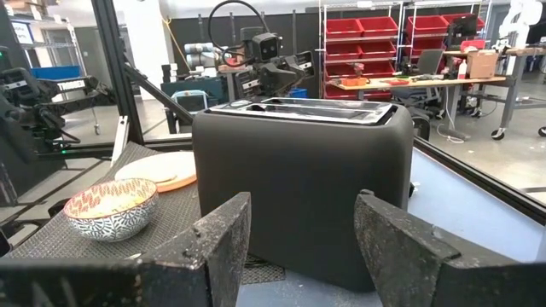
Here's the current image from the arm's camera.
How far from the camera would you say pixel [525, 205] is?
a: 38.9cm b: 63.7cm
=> a
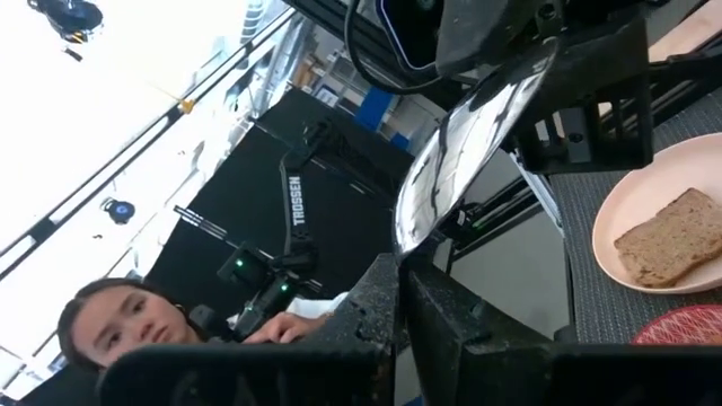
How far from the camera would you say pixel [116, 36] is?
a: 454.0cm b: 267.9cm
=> b
